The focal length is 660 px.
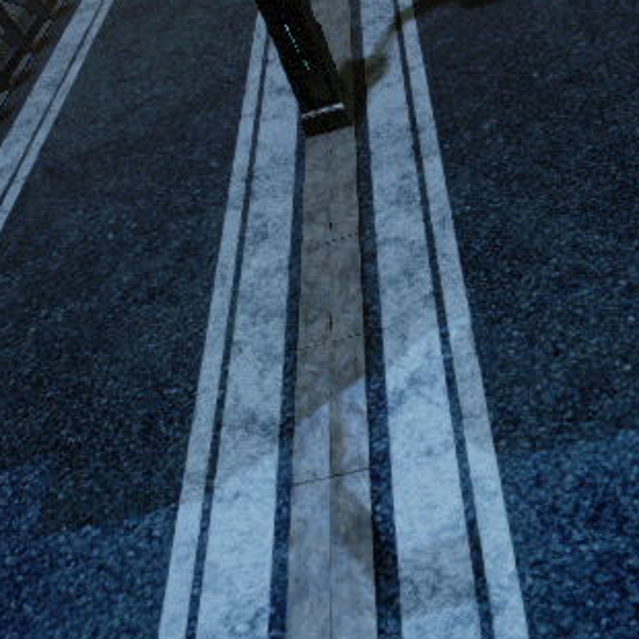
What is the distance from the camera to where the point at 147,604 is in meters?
4.29

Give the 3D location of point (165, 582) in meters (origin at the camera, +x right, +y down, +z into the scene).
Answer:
(-0.96, 1.71, 4.36)

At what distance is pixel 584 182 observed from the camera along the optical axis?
5.52 m

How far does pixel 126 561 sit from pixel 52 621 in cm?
56

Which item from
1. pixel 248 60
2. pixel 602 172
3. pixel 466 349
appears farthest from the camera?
pixel 248 60

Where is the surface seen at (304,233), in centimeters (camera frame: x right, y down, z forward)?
(-8, -75, 640)

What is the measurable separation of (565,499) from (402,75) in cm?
571

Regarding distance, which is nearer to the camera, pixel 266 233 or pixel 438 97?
pixel 266 233

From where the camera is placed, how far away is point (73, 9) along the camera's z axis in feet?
44.0

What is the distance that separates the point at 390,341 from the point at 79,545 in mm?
2626

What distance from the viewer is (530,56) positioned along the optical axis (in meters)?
7.21

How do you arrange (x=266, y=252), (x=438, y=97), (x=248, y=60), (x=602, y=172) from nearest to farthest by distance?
1. (x=602, y=172)
2. (x=266, y=252)
3. (x=438, y=97)
4. (x=248, y=60)

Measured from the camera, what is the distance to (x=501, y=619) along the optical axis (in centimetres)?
332

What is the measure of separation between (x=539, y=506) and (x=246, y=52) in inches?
311

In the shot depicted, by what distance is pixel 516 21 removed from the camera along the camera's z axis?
7838 mm

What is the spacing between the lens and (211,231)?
7.01 metres

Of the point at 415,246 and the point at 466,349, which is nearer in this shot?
the point at 466,349

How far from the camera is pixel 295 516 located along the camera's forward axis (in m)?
4.29

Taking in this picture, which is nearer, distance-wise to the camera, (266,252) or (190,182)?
(266,252)

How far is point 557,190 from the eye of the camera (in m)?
5.57

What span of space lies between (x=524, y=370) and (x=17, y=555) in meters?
3.80

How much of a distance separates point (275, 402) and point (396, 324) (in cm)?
111

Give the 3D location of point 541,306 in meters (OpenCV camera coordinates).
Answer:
(1.66, -0.10, 4.75)
